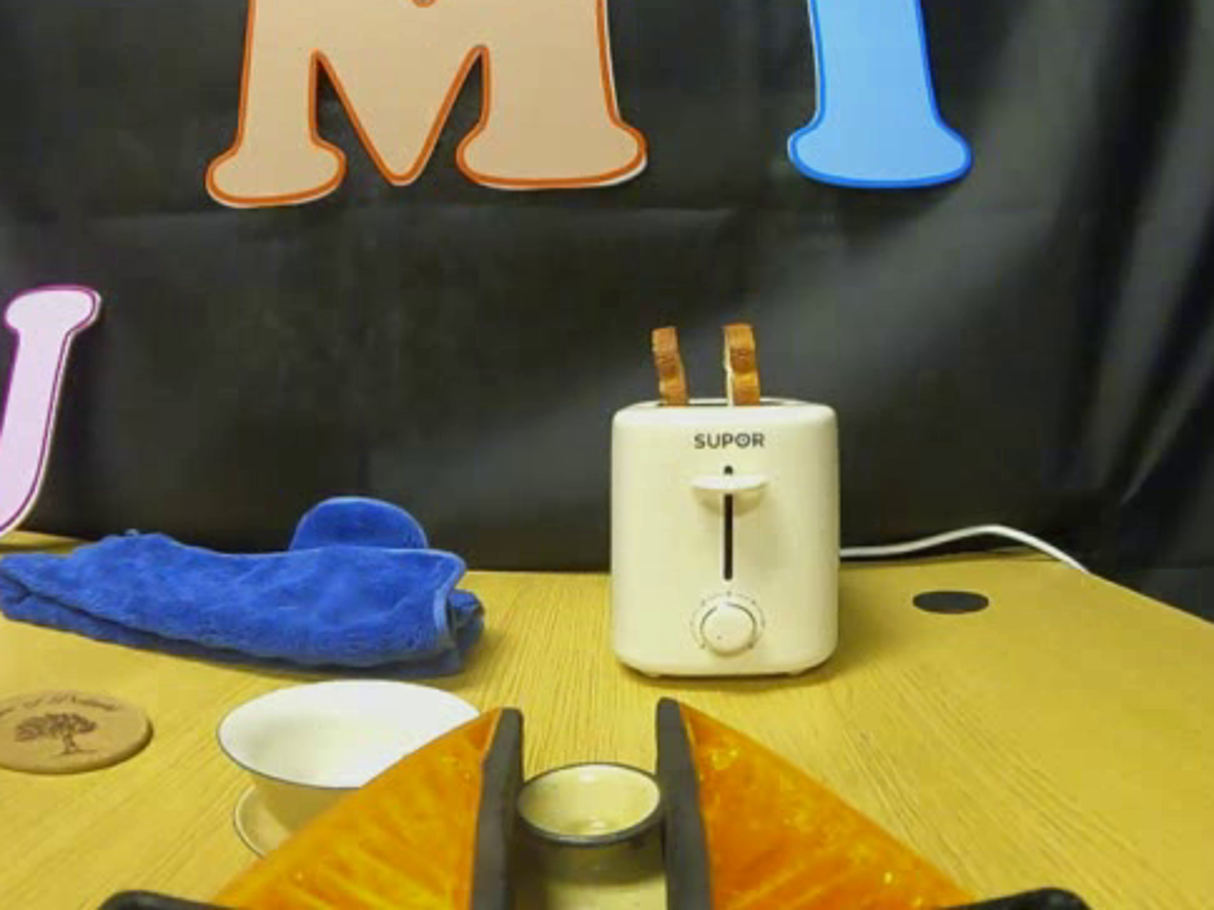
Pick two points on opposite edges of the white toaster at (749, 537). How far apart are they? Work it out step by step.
True size: about 12.6 cm
Opposite edges: (610, 537), (839, 537)
Apparent size = 839 - 610 = 229 px
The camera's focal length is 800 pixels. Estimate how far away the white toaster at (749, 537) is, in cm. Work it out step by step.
Depth = focal length * true size / apparent size = 800 * 12.6 / 229 = 44.0 cm
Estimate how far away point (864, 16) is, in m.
0.621
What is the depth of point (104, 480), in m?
0.691
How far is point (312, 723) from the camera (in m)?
0.260
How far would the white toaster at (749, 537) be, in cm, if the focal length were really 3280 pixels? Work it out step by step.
Depth = focal length * true size / apparent size = 3280 * 12.6 / 229 = 180.5 cm
